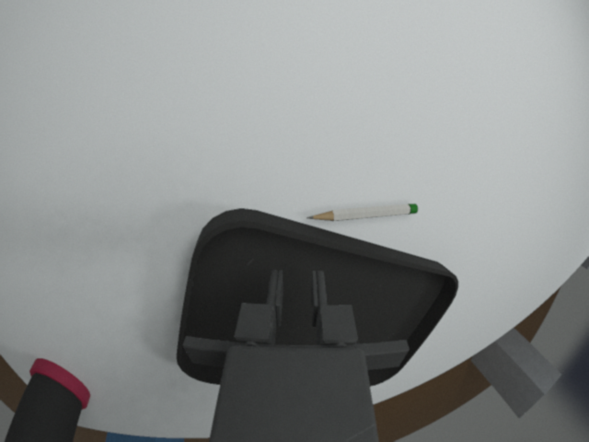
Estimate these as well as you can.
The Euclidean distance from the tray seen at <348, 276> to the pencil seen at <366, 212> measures 5 cm.
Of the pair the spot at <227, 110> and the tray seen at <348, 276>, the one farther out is the tray seen at <348, 276>.
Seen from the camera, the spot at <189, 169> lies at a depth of 14 cm.
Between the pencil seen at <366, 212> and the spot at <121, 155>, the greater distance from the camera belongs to the pencil seen at <366, 212>.
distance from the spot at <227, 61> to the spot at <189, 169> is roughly 7 cm
